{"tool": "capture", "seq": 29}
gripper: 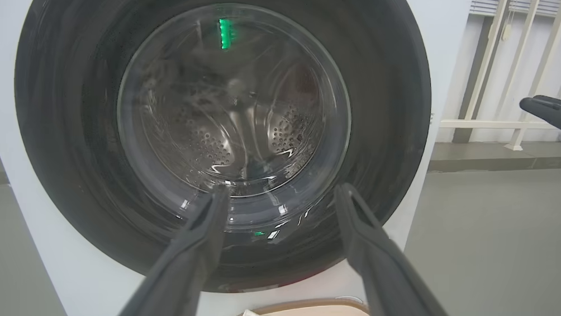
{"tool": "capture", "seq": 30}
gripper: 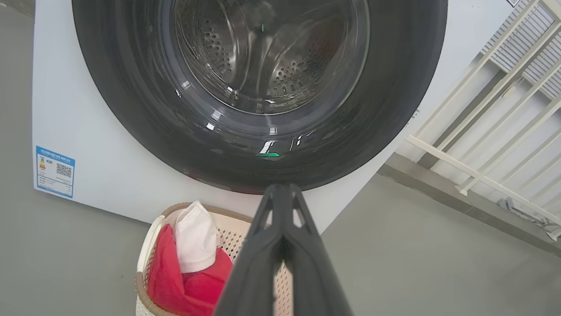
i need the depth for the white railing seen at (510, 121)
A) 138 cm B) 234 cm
A
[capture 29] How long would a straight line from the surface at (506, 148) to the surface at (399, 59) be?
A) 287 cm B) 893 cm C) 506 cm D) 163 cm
D
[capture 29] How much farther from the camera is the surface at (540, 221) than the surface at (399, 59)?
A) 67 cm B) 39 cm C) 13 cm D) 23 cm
A
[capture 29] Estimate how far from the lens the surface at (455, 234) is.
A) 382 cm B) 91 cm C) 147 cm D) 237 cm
B
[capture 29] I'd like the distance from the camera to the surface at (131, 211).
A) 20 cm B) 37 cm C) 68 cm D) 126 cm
B
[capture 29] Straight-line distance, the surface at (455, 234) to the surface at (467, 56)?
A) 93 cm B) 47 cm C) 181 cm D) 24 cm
A
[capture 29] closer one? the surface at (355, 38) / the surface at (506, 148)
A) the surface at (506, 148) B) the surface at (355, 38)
B
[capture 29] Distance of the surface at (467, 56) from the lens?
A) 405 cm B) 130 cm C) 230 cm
B
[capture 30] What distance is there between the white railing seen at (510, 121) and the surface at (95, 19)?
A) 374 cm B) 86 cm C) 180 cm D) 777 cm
C
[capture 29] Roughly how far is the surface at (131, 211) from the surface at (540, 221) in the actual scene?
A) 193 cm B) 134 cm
B
